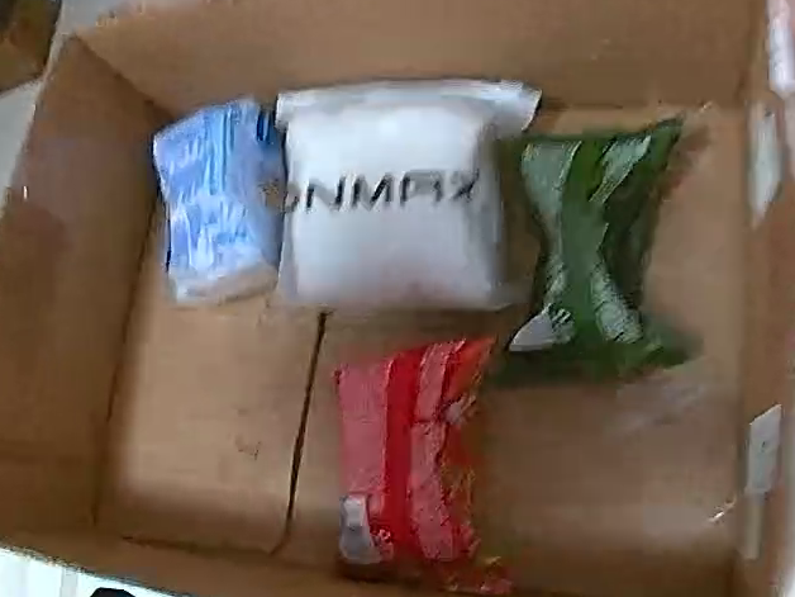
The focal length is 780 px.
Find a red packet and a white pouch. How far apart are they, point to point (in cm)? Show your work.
Red packet: pixel (413, 464), depth ≈ 30.6 cm
White pouch: pixel (388, 211), depth ≈ 32.4 cm
Gap in the image plane ≈ 10.5 cm
Depth gap = 32.4 - 30.6 = 1.8 cm
Distance = √(gap in the image plane² + depth gap²) = √(10.5² + 1.8²) = 10.7 cm
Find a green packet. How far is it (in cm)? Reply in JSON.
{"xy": [596, 261], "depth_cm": 30.1}
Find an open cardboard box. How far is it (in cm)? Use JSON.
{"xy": [27, 426], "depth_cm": 33.5}
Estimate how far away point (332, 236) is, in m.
0.330
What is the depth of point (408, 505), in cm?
30.5
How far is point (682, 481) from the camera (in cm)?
32.8
